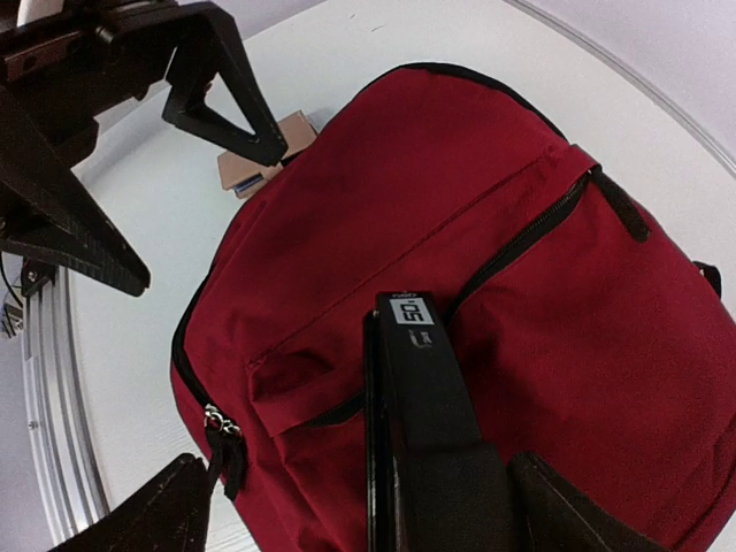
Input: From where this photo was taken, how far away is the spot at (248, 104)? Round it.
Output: 6in.
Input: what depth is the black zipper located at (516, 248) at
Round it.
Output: 7in.
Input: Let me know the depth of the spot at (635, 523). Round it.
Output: 5in.
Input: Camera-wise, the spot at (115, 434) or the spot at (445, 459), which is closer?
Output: The spot at (445, 459).
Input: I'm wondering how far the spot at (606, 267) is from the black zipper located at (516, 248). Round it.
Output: 2in.
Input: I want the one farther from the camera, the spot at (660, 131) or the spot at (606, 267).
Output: The spot at (660, 131).
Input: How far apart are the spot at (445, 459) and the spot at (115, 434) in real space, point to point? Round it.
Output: 14in.
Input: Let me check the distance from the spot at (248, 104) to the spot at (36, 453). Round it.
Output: 17in.
